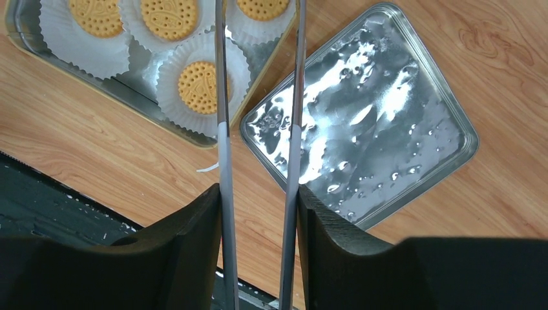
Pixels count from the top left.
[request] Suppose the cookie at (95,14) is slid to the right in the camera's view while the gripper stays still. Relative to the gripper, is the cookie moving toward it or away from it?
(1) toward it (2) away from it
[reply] (1) toward it
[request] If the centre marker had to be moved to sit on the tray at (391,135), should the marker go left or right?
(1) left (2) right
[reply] (2) right
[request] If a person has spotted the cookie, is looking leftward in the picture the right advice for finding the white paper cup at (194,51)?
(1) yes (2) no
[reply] (2) no
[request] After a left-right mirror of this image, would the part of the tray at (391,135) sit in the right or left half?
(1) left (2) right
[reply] (1) left
